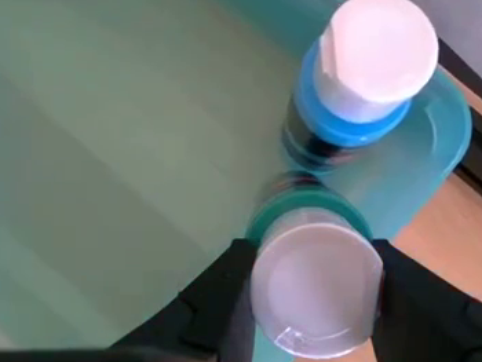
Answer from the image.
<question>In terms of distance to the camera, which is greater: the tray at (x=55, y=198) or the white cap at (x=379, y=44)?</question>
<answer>The tray.</answer>
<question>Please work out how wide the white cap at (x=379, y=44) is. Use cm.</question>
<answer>Approx. 2.9 centimeters.</answer>
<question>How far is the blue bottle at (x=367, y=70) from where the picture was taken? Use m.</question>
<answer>Approx. 0.096 meters.</answer>
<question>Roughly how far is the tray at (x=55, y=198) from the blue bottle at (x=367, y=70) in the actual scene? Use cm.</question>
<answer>Approx. 15.3 centimeters.</answer>
